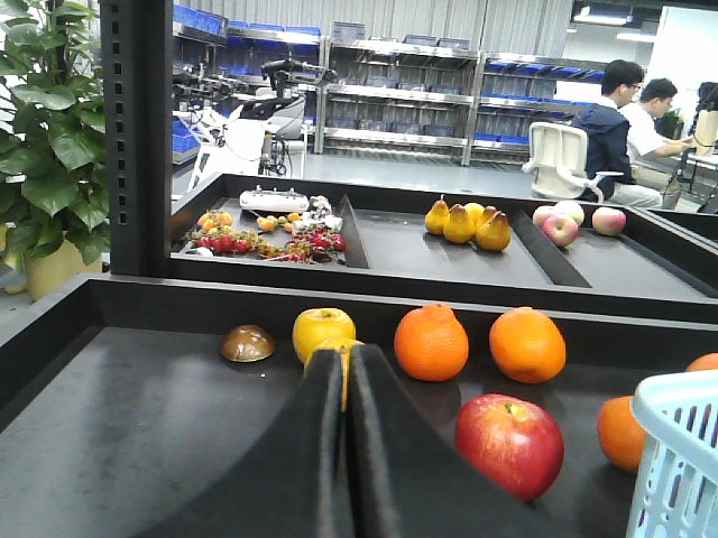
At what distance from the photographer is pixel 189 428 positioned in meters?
0.618

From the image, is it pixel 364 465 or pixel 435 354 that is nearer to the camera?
pixel 364 465

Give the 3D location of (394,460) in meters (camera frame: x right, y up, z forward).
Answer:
(0.007, -0.028, 0.075)

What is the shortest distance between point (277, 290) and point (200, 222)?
0.577 meters

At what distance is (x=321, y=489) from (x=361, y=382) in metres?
0.031

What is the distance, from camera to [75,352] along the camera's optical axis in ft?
2.391

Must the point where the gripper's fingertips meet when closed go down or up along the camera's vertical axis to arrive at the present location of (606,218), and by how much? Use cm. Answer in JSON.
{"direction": "up", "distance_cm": 12.2}

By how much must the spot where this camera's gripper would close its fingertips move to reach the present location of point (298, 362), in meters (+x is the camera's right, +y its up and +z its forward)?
(-0.060, -0.128, 0.651)

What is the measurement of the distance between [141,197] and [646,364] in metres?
0.807

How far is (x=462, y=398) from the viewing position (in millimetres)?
734

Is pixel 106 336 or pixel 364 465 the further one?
pixel 106 336

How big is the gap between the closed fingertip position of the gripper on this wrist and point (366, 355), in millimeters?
13

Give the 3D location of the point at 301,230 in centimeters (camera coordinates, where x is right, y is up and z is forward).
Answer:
(-10.0, 4.4, 133.8)

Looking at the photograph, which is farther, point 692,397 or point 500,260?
point 500,260

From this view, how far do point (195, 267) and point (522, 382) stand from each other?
527 millimetres

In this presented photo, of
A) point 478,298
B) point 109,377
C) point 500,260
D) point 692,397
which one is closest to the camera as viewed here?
point 692,397

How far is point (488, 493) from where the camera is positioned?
67 mm

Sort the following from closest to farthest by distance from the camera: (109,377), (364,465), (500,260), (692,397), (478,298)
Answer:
(364,465) → (692,397) → (109,377) → (478,298) → (500,260)

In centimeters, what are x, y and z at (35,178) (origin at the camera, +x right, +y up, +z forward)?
(-100.8, 23.2, 185.0)

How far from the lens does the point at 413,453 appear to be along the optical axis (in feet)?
0.251

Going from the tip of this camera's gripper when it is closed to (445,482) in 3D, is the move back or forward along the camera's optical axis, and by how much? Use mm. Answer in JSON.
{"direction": "back", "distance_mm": 52}

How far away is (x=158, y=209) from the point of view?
86.5cm

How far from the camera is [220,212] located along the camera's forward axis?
1363 mm

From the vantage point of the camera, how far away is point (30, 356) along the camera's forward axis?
2.143 ft

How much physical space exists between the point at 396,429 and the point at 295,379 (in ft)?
2.188

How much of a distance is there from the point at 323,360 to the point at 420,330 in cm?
65.2

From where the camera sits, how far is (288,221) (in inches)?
56.29
